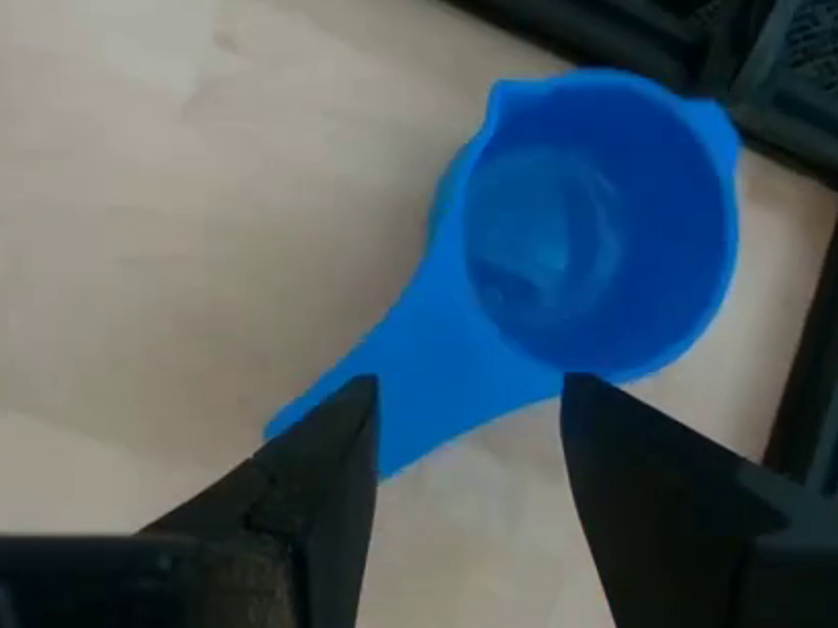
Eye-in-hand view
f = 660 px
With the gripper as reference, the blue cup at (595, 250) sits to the right.
